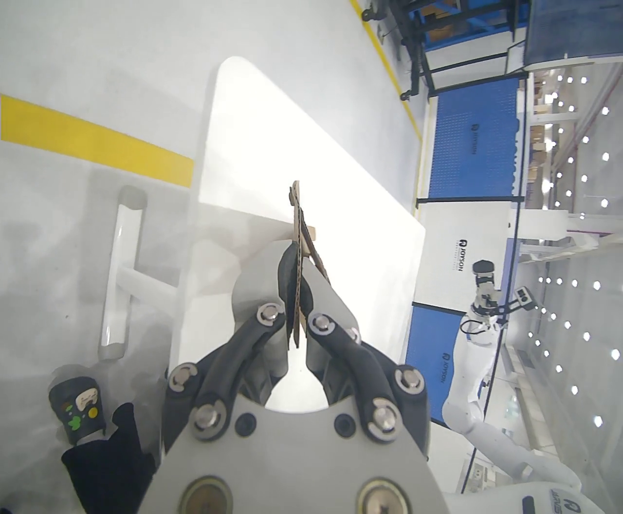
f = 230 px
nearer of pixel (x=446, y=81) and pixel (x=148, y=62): Pixel (x=148, y=62)
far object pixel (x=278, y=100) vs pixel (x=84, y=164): Pixel (x=84, y=164)
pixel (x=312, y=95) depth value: 48.6 inches
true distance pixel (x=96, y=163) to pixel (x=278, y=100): 24.4 inches
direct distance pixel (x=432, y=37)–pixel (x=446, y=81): 34.9 inches
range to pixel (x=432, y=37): 91.1 inches
